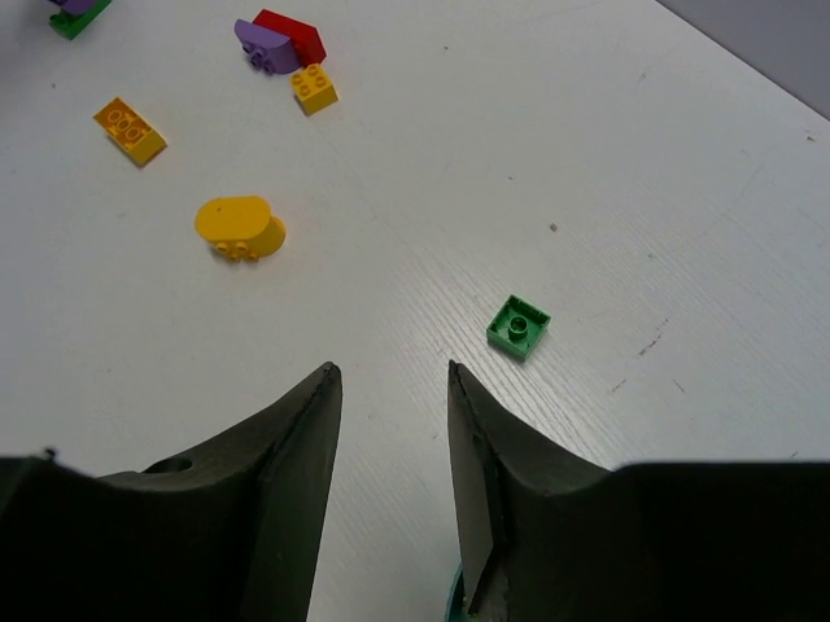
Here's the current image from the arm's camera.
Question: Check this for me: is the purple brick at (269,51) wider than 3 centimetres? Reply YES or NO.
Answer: YES

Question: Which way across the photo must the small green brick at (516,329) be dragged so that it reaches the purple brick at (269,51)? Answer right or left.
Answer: left

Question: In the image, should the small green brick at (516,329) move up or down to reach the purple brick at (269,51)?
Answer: up

